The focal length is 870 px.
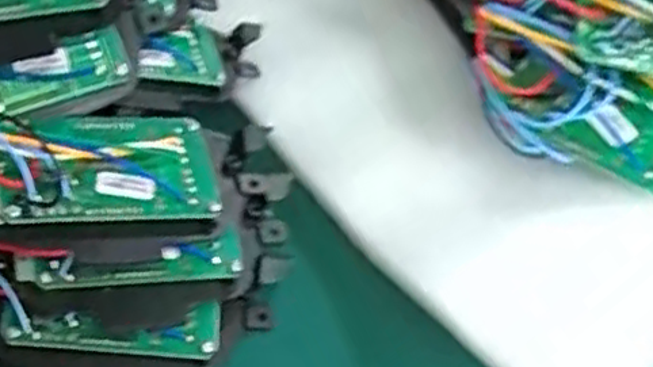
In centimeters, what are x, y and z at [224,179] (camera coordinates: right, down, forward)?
(-3.8, -0.2, 32.5)

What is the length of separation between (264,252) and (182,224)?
4.1 cm

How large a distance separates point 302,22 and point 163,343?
183 mm

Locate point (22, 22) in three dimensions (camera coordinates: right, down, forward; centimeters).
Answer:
(-10.9, -5.8, 30.7)

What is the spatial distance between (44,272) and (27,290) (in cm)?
1.1

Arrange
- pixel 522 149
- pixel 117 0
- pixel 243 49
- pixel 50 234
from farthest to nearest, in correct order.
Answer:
pixel 243 49 > pixel 522 149 > pixel 117 0 > pixel 50 234

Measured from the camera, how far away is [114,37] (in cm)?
32.2

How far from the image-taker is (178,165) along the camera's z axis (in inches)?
12.39

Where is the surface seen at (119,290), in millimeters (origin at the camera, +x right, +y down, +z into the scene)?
(-73, 38, 300)

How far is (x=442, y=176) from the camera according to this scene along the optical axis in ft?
1.183

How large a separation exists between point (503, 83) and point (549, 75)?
2.0cm

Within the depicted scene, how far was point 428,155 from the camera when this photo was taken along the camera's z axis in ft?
1.209

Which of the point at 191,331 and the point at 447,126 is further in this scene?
the point at 447,126

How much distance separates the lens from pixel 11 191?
286 millimetres

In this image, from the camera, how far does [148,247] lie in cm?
30.2

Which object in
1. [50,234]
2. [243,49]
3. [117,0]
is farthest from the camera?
[243,49]

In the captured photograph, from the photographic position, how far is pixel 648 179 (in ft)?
1.124

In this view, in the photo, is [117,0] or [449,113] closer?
[117,0]

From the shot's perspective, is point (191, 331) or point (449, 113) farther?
point (449, 113)

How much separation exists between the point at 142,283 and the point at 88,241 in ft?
0.085

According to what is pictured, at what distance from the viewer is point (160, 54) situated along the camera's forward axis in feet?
1.177

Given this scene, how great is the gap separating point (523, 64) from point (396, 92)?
5.6 cm

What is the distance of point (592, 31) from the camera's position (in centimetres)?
35.5
